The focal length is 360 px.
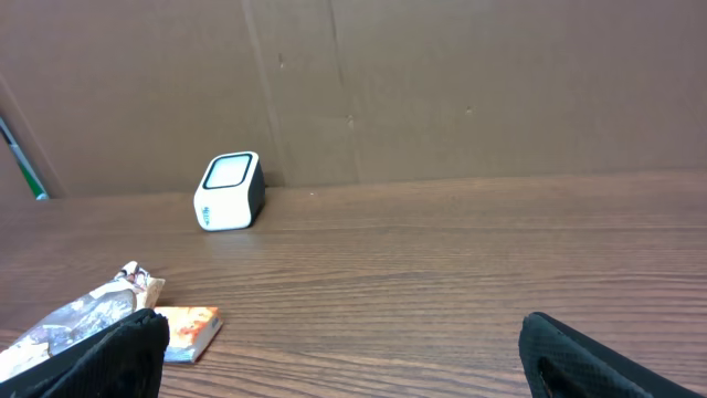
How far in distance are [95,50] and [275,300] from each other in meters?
0.635

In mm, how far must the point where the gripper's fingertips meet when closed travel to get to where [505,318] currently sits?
280

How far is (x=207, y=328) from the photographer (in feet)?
1.133

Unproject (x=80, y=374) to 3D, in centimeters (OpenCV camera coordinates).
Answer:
(-5.1, 3.3, 6.6)

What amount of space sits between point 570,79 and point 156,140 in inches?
29.82

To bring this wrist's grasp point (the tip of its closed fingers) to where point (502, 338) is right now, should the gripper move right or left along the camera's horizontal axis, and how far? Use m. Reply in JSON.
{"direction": "right", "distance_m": 0.131}

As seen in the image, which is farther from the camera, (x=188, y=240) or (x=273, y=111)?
(x=273, y=111)

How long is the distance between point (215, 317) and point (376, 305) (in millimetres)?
163

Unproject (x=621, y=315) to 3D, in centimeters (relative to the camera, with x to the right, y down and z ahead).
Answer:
(23.5, 10.2, 30.7)

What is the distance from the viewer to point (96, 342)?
0.073 metres

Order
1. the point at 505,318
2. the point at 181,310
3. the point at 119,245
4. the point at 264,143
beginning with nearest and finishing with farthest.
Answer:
the point at 505,318, the point at 181,310, the point at 119,245, the point at 264,143

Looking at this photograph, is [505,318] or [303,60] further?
[303,60]

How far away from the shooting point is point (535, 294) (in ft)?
1.132

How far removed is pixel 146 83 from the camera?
68.5 cm

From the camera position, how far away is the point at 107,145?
786 millimetres

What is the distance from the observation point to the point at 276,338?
0.346m

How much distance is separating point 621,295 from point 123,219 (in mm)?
768

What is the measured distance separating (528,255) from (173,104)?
66.1 centimetres

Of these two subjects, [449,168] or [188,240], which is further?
[449,168]

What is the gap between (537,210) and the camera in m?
0.480

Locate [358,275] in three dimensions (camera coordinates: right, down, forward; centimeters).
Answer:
(1.0, 9.0, 41.3)

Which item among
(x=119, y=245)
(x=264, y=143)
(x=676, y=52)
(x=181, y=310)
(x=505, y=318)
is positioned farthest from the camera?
(x=264, y=143)

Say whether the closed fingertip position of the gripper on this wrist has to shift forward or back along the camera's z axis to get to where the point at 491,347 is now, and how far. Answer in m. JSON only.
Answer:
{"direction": "forward", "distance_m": 0.205}

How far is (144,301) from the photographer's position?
374mm

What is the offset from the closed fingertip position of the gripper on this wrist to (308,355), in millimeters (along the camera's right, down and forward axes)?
(-37, 107, 227)

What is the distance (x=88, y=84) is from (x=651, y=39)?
0.962 meters

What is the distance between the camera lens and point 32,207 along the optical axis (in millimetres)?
834
